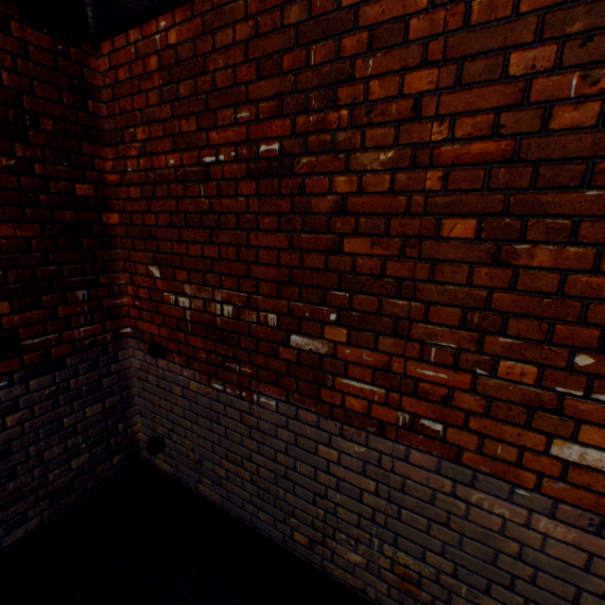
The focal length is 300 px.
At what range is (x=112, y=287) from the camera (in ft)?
8.37

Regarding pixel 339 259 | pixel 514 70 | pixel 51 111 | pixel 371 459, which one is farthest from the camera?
pixel 51 111

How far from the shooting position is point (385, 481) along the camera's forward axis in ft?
5.68

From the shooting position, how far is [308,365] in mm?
1837

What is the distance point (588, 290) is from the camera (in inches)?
44.8

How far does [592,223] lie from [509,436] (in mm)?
937

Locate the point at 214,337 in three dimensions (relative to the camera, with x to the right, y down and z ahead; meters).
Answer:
(-0.64, 0.25, 2.20)

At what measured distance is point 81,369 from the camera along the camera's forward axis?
2.44m

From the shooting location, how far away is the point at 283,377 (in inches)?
77.0

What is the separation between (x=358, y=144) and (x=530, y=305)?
40.8 inches

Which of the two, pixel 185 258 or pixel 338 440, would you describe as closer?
pixel 338 440

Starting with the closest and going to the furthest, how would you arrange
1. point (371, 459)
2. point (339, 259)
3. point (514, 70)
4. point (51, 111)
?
point (514, 70) < point (339, 259) < point (371, 459) < point (51, 111)

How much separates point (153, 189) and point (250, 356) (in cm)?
141

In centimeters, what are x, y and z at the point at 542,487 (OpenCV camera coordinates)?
(106, 82, 134)

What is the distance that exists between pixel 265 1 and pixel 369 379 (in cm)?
203

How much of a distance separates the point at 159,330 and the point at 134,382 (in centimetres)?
74

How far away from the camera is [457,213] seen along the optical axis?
130 cm

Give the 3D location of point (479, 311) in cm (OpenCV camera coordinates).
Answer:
(78, 4, 133)

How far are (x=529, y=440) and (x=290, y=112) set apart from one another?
76.2 inches

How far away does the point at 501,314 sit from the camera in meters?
1.29

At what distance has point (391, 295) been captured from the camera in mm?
1506

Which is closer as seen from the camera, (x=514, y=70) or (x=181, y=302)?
(x=514, y=70)

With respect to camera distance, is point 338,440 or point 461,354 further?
point 338,440
